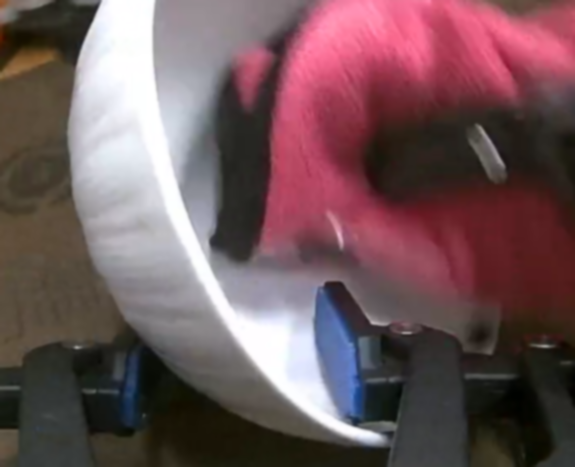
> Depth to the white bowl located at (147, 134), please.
8.7 cm.
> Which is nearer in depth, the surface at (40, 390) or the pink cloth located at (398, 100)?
The surface at (40, 390) is nearer.
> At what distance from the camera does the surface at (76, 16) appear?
Roughly 31.4 cm from the viewpoint.
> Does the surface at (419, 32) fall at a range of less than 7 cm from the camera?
No
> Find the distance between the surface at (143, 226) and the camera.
I'd estimate 9.0 cm.
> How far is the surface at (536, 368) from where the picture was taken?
The surface at (536, 368) sits about 9.0 cm away.
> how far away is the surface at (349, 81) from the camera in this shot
Looks like 13.6 cm.
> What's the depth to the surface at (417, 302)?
It's 15.7 cm away.
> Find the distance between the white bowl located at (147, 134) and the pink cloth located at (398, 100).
I'd say 6.9 cm.
